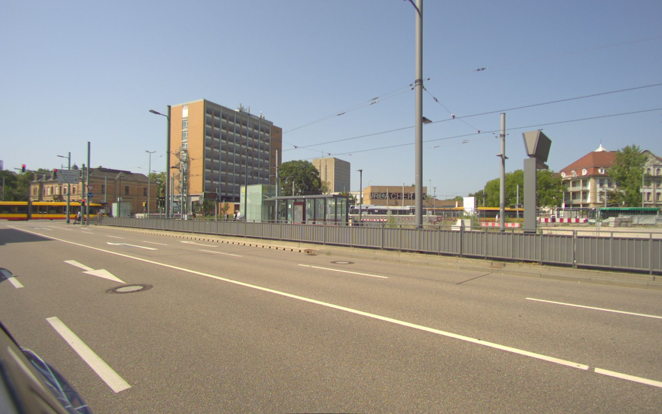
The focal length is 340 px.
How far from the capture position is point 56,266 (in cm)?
941

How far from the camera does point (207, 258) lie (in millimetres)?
11225

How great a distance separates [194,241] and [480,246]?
50.1 ft

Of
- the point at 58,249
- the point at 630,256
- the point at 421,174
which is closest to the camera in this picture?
the point at 630,256

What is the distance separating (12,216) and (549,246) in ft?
263

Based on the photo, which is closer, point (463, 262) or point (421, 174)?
point (463, 262)

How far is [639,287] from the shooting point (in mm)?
7290

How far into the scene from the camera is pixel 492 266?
31.6ft

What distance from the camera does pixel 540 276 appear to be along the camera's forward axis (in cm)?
855

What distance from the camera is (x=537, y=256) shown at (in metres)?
9.14

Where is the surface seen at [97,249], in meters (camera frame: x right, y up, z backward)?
(-8.81, -1.65, -13.25)

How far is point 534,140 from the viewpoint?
950 centimetres

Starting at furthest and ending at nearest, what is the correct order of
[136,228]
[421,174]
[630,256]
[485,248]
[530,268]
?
[136,228]
[421,174]
[485,248]
[530,268]
[630,256]

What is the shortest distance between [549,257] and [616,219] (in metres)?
61.9

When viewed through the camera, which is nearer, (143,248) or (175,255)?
(175,255)

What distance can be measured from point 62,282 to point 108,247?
318 inches

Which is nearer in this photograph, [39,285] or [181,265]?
[39,285]

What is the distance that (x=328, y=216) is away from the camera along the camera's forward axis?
28534 mm

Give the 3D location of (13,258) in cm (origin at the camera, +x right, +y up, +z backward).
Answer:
(-1017, -166, -1118)

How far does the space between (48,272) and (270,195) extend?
91.9ft

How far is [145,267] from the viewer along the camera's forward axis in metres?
9.02

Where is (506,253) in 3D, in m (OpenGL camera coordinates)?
(5.08, -1.29, -9.67)

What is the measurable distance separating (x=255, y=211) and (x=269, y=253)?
2268cm
